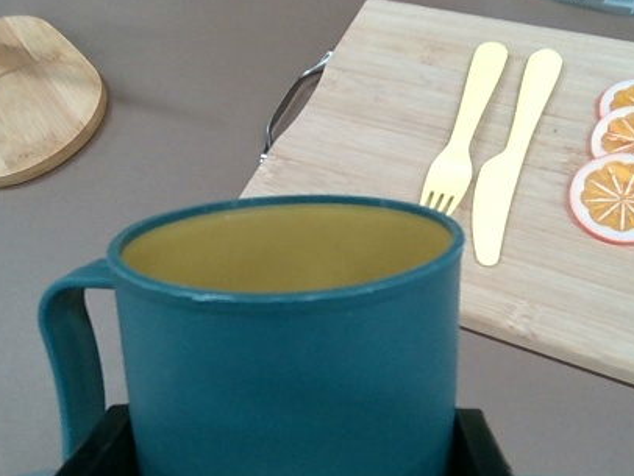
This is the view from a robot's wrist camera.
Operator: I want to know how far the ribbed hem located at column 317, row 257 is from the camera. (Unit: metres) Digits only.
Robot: no ribbed hem in this image
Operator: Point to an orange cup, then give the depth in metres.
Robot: not in this picture
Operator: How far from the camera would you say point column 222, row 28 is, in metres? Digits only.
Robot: 0.515
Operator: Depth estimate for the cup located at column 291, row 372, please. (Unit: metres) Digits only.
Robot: 0.100
